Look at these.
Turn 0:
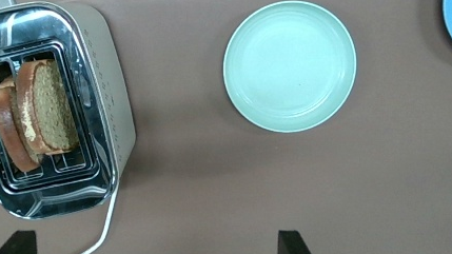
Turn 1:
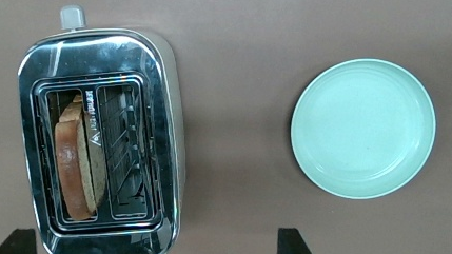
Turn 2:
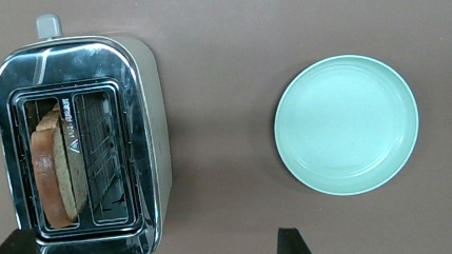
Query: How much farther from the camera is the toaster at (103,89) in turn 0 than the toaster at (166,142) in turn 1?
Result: 7.6 cm
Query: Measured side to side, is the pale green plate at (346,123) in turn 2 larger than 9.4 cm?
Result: yes
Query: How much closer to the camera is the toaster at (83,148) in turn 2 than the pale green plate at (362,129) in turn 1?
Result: 15.3 cm
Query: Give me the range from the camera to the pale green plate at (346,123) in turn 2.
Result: 58.0 cm
